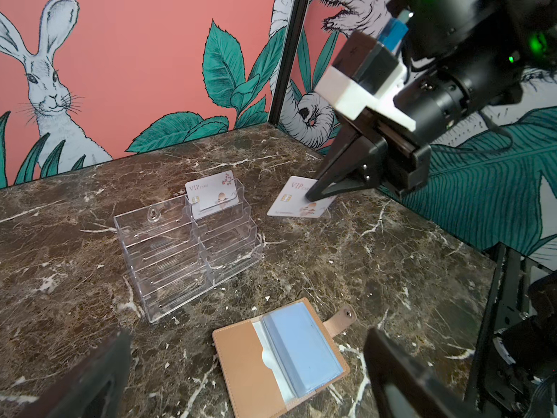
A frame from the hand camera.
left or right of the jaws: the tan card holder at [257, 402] right
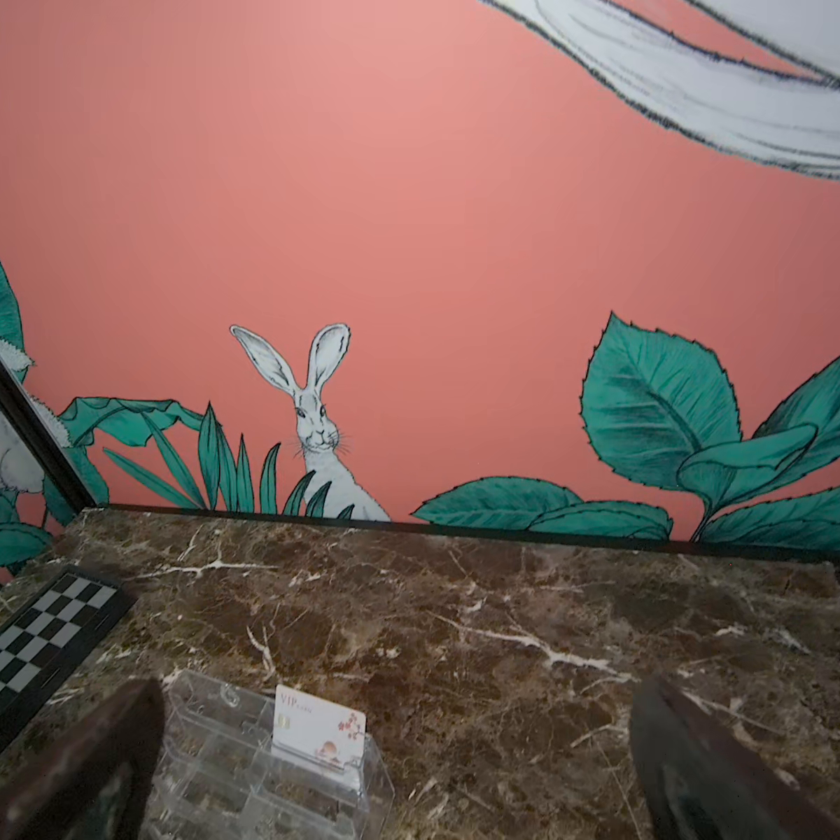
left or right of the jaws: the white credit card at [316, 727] left
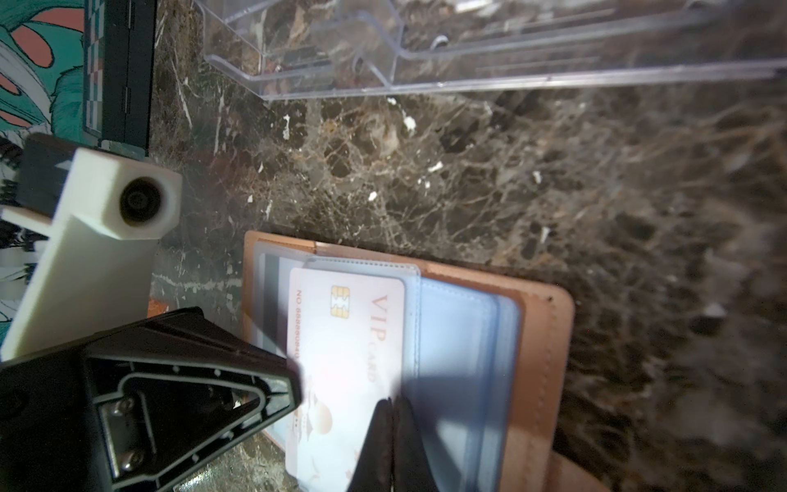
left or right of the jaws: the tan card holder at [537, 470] right
